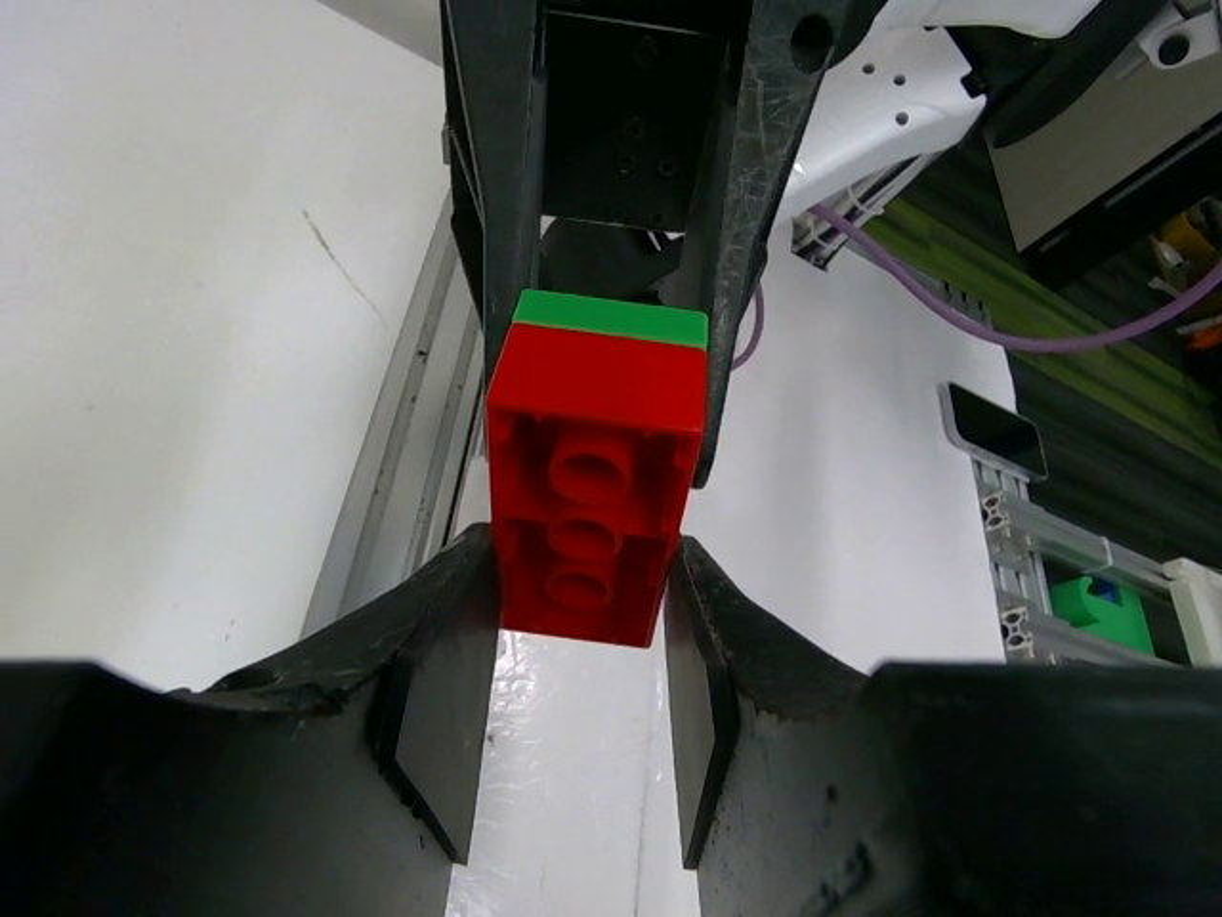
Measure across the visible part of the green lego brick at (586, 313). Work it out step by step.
Physical size ≈ 3.1 cm
Endpoints: (520, 304), (707, 331)
Size in the image = √((707 − 520)² + (331 − 304)²) = 189 px
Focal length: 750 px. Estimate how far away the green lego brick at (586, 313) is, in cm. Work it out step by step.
Depth = focal length × physical size ÷ size in the image = 750 × 3.1 ÷ 189 = 12.3 cm
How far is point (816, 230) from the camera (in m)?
0.74
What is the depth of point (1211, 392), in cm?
365.8
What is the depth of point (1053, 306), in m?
3.13
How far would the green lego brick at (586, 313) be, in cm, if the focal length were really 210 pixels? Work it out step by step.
Depth = focal length × physical size ÷ size in the image = 210 × 3.1 ÷ 189 = 3.4 cm
